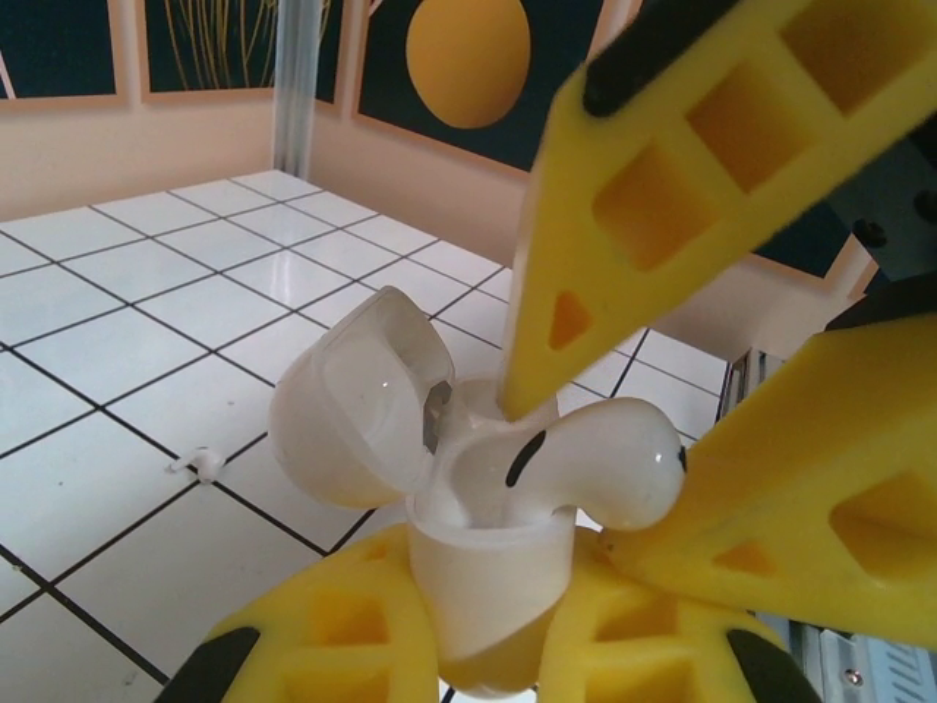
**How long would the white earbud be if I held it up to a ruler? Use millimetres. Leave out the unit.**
20

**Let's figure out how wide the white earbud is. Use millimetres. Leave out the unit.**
14

